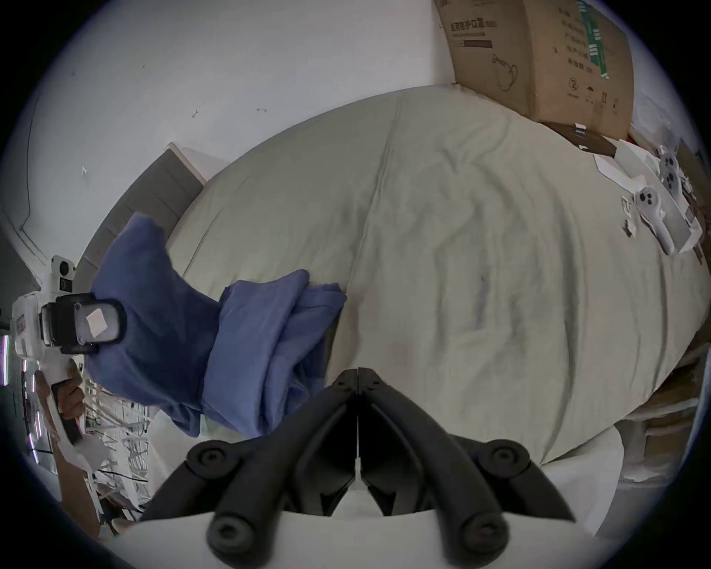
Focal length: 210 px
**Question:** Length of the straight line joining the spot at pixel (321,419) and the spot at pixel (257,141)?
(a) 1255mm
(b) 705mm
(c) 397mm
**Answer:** a

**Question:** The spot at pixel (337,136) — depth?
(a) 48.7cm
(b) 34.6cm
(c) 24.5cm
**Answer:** a

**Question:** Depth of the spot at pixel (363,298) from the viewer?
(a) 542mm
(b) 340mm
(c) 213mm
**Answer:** c

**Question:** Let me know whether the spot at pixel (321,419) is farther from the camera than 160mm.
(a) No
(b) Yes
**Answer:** a

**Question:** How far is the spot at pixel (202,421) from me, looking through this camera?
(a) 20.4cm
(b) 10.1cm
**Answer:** a

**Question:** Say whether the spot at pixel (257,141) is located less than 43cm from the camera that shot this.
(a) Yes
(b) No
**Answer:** b

